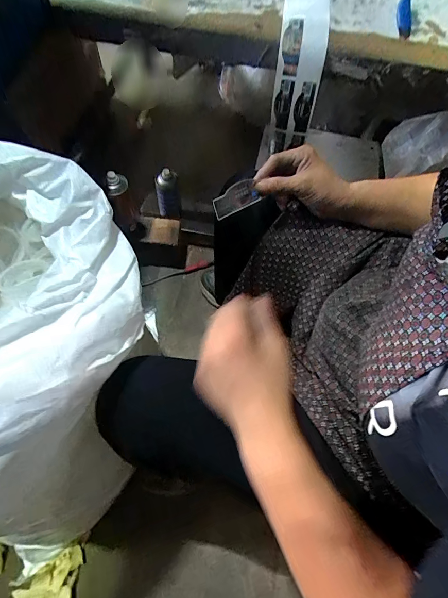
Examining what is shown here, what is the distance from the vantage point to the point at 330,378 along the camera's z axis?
15.53 inches

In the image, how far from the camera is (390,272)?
1.417ft

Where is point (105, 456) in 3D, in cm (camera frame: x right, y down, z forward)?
(-15.8, 21.0, 46.1)

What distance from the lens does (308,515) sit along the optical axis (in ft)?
0.857

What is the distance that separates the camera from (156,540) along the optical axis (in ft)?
2.259

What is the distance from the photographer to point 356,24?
54.3cm

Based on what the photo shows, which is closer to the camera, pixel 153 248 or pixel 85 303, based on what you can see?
pixel 85 303

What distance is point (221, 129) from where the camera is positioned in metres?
1.277

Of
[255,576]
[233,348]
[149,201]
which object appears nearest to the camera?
[233,348]

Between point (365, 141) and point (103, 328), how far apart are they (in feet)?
3.841

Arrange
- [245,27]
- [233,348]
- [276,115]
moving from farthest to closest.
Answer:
1. [276,115]
2. [245,27]
3. [233,348]

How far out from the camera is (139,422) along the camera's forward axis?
373 millimetres

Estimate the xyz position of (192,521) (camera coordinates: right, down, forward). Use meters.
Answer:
(-0.065, 0.454, 0.706)

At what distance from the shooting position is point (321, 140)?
45.88 inches

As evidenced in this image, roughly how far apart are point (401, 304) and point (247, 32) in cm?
47.4

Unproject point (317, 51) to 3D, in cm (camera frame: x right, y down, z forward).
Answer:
(15.0, -39.8, 55.7)

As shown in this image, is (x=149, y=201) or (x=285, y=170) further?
(x=149, y=201)

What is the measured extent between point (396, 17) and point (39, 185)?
1.942ft

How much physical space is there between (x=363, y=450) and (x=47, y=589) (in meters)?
0.649

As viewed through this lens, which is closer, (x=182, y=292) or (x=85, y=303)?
(x=85, y=303)

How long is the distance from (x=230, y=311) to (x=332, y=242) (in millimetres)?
221

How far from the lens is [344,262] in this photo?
45.9 centimetres

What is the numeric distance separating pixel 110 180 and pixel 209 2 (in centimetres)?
35.4
